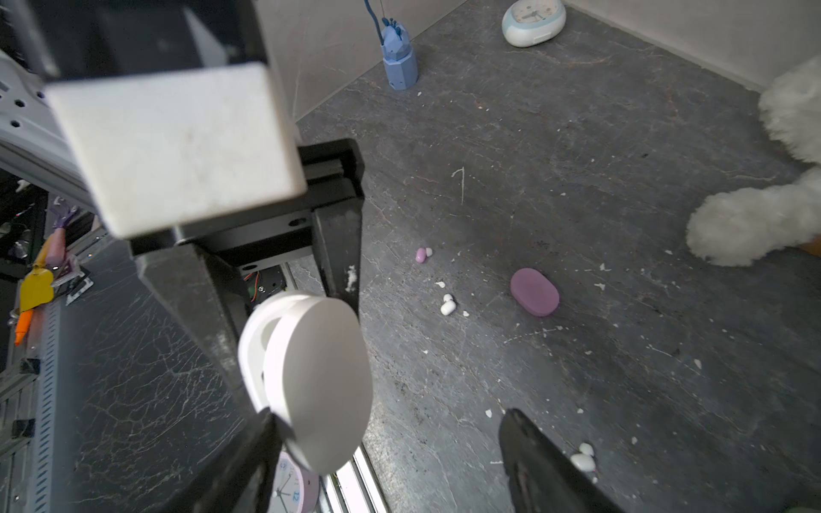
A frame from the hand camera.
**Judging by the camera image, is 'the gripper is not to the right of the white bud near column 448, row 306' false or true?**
true

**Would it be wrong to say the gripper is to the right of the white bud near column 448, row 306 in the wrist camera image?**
yes

